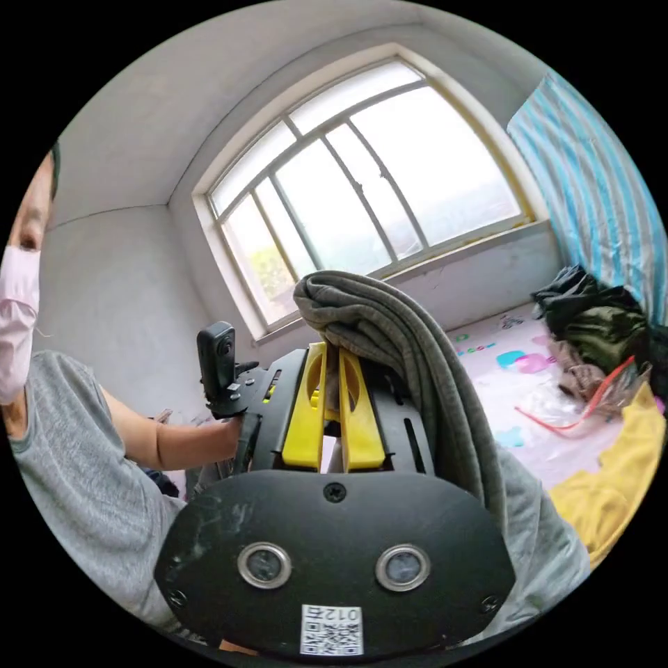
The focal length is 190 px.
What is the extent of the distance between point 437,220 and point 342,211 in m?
0.720

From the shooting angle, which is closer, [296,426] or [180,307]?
[296,426]

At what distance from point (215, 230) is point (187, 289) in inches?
31.59

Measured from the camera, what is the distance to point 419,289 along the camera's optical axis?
47.25 inches

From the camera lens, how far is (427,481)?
4.4 cm

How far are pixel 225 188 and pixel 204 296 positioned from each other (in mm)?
1259

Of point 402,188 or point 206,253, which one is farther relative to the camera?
point 206,253

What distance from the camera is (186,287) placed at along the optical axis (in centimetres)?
194.9

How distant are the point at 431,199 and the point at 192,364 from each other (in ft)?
9.301

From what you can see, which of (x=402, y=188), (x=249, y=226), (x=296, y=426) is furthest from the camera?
(x=249, y=226)

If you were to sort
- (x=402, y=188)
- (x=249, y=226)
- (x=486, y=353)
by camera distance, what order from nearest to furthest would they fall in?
(x=486, y=353), (x=402, y=188), (x=249, y=226)

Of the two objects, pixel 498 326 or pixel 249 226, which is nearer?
pixel 498 326

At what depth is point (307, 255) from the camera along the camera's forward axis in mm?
1595

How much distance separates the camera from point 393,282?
1.244 meters

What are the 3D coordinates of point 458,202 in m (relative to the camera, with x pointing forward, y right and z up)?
(1.022, 0.874, 0.982)

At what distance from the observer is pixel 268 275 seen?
1841mm

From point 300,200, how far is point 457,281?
4.525 ft

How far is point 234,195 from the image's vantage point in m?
1.555

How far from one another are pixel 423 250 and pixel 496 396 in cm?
108.6

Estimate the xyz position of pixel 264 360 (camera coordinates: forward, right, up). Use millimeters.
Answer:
(1975, -749, -218)

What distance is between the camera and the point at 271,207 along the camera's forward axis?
150.3cm

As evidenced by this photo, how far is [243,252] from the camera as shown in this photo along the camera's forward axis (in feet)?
6.010

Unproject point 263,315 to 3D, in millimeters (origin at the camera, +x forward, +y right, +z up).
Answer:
(1942, -753, 255)
